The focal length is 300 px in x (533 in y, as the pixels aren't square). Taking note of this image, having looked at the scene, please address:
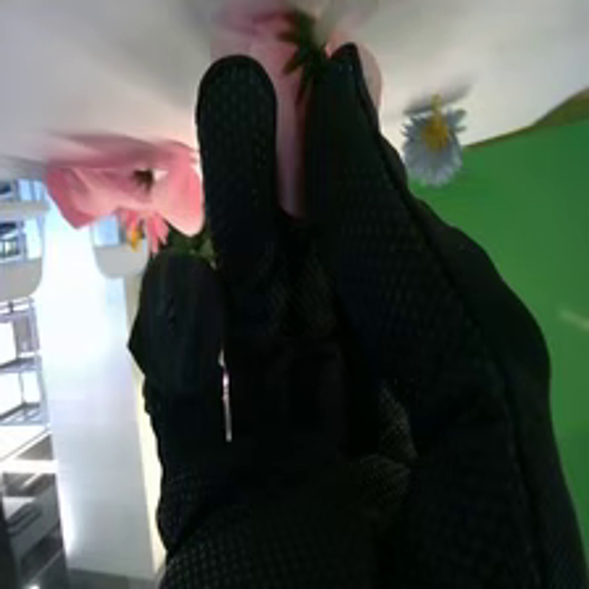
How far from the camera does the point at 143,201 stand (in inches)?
5.82

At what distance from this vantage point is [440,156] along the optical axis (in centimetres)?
17.4

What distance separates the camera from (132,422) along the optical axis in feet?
7.884

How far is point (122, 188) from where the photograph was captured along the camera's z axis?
14.5cm

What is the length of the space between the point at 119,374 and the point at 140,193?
8.697ft

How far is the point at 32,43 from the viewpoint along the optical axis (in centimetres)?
7.8

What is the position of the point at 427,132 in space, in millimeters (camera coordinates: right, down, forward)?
(78, -54, 177)

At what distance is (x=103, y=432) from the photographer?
2443 millimetres

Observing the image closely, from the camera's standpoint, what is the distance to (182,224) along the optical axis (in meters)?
0.168

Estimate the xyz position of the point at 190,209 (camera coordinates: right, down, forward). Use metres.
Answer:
(-0.060, -0.026, 0.166)

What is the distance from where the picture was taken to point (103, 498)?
2.487m

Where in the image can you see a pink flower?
[290,164]

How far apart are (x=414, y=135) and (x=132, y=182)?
0.159 metres
